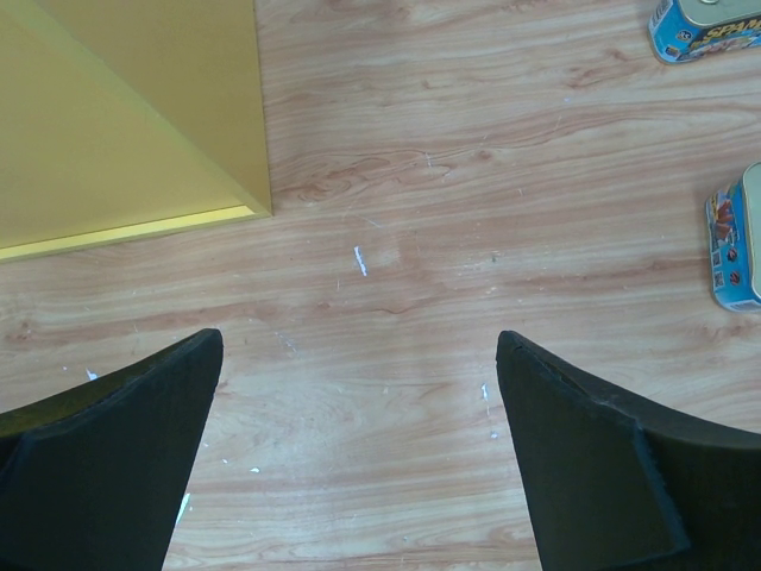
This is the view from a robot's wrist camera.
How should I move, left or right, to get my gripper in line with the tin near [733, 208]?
right
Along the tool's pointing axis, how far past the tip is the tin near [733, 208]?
16 cm
